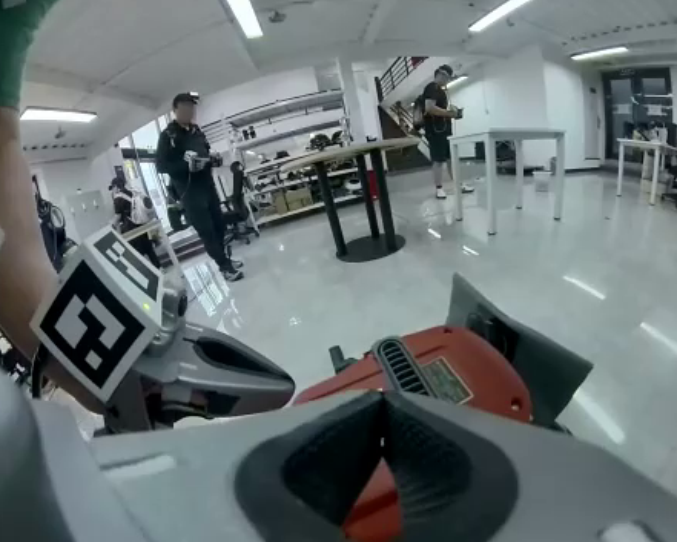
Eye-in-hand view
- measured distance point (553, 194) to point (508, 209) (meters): 1.03
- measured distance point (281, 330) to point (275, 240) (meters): 2.00
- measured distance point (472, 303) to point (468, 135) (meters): 1.60
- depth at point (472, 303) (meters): 0.33
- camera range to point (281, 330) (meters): 1.14
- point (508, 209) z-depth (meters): 1.87
